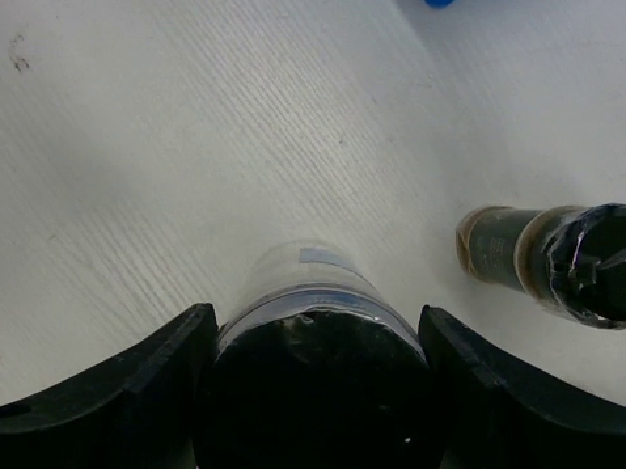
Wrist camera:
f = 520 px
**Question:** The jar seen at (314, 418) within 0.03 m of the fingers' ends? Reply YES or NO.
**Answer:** NO

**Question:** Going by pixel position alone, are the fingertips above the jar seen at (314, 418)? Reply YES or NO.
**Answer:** YES

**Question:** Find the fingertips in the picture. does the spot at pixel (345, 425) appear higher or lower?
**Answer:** lower

